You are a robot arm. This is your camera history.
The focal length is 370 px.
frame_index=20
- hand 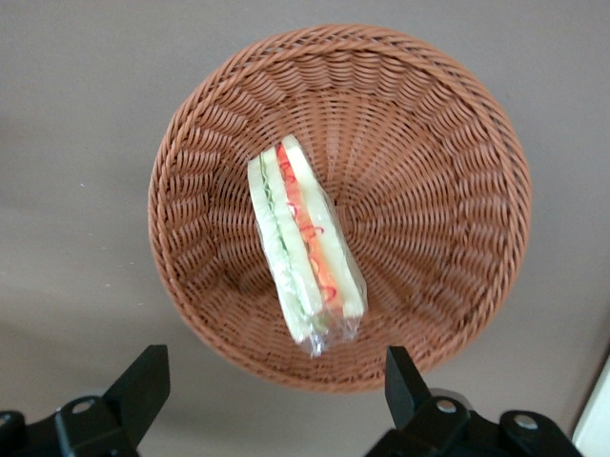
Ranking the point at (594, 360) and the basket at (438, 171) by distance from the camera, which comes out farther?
My answer is the point at (594, 360).
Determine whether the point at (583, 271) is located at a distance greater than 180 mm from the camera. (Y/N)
Y
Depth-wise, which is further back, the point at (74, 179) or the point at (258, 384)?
The point at (258, 384) is further.
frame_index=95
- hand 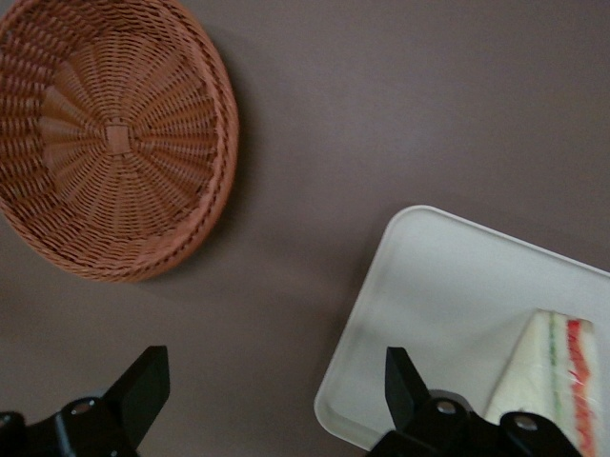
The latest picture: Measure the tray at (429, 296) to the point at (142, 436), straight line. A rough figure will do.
That's roughly 300 mm.
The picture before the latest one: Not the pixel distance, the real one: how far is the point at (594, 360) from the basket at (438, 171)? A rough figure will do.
I get 260 mm.
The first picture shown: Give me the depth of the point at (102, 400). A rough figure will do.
The depth is 108 mm.
